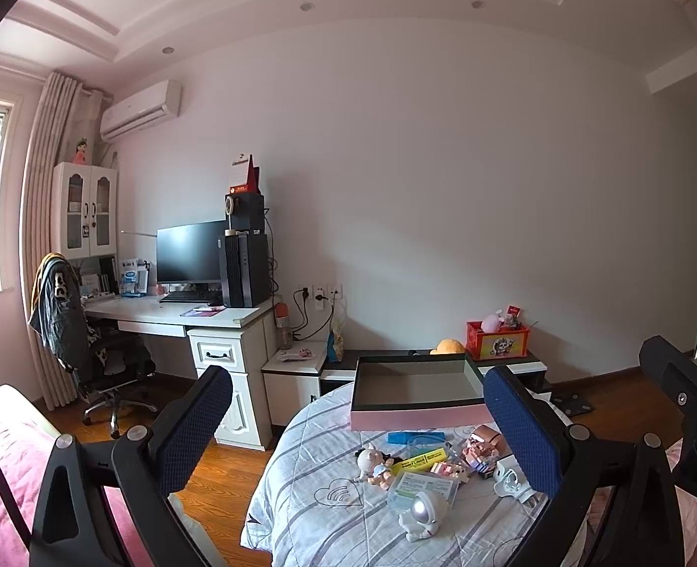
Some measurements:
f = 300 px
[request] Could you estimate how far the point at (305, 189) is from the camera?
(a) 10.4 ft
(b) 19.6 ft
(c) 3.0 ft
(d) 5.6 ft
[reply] (d)
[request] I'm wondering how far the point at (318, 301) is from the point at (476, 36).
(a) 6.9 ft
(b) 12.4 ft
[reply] (a)
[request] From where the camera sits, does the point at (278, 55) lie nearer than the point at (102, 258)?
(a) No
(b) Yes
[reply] (b)
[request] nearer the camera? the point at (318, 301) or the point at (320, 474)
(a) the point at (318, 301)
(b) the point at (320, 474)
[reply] (b)
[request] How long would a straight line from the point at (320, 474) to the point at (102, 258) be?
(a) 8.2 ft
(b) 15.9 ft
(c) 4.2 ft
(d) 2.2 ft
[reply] (a)
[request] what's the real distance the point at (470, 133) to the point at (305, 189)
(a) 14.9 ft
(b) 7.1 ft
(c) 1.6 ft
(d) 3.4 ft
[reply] (d)
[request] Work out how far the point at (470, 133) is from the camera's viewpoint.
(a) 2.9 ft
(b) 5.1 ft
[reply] (b)
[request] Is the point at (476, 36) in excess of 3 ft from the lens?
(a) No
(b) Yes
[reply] (b)
